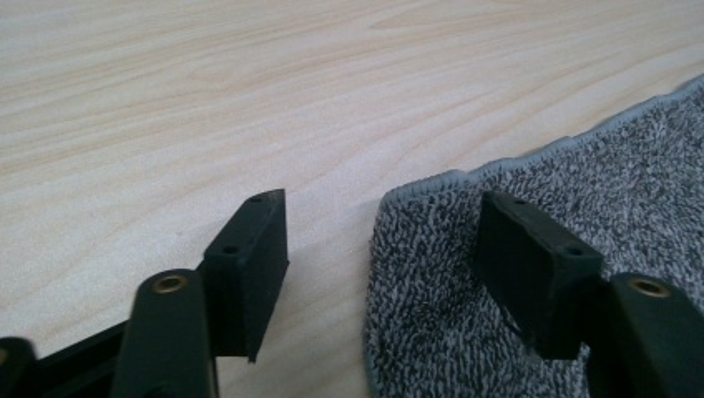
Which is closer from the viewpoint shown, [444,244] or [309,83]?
[444,244]

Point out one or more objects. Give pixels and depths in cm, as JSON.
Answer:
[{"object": "towel", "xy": [432, 281], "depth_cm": 9.4}]

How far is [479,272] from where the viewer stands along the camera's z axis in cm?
9.5

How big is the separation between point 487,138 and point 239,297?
0.390ft

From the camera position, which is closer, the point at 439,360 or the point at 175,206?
the point at 439,360

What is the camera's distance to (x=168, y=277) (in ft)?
0.219

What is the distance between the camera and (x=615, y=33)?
0.617 feet

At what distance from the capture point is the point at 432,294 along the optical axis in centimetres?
9.3

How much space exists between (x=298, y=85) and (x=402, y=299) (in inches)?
3.96

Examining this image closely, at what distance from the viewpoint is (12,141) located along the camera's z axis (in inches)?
4.96

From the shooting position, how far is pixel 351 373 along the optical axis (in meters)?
0.103

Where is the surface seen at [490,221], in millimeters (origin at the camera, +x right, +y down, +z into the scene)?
(35, 6, 90)

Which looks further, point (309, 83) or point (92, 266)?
point (309, 83)

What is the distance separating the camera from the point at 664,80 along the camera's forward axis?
6.88 inches

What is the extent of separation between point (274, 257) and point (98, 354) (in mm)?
38

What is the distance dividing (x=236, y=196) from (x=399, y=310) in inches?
2.71

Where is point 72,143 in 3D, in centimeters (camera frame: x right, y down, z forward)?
(-10.0, -2.0, 12.8)

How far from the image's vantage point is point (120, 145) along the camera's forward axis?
130mm
